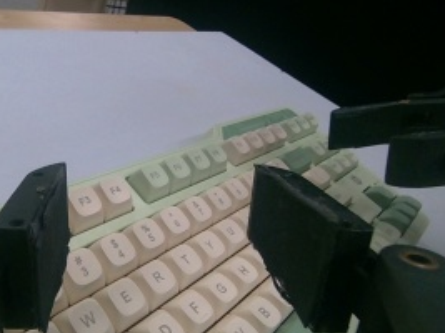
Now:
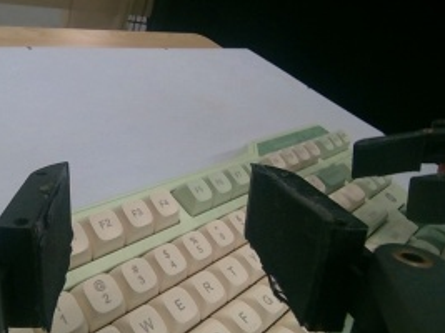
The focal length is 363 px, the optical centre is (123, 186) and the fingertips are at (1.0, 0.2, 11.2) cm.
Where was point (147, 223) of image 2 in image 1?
[126, 200]
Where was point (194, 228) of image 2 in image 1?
[173, 204]
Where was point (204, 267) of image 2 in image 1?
[182, 241]
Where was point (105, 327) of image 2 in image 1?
[85, 299]
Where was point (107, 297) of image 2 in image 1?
[86, 270]
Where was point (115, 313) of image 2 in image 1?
[94, 286]
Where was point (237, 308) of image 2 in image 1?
[215, 280]
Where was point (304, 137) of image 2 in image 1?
[271, 120]
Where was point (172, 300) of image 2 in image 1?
[150, 272]
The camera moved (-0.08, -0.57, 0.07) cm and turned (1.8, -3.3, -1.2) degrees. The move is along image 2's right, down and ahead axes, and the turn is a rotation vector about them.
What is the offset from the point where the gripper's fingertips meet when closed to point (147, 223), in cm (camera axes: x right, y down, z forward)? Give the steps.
In image 1: (126, 200)
Lens distortion: small, but the shift is too small to rely on once the turn is undone
Depth ≈ 17.2 cm
Right of the camera = (x − centre x) × depth ÷ focal length = (147 − 123) × 17.2 ÷ 363 = 1.1 cm
Down from the camera = (y − centre y) × depth ÷ focal length = (223 − 186) × 17.2 ÷ 363 = 1.8 cm
From the fingertips = (right, down, depth) − fingertips = (1.1, 1.8, 17.2) − (1.0, 0.2, 11.2) = (0.1, 1.6, 6.0) cm
Between the fingers? no
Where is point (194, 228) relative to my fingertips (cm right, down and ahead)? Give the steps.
In image 1: (173, 204)
Lens distortion: small, but the shift is too small to rely on once the turn is undone
Depth ≈ 19.0 cm
Right of the camera = (x − centre x) × depth ÷ focal length = (194 − 123) × 19.0 ÷ 363 = 3.7 cm
Down from the camera = (y − centre y) × depth ÷ focal length = (228 − 186) × 19.0 ÷ 363 = 2.2 cm
From the fingertips = (right, down, depth) − fingertips = (3.7, 2.2, 19.0) − (1.0, 0.2, 11.2) = (2.7, 2.0, 7.8) cm
Between the fingers? no
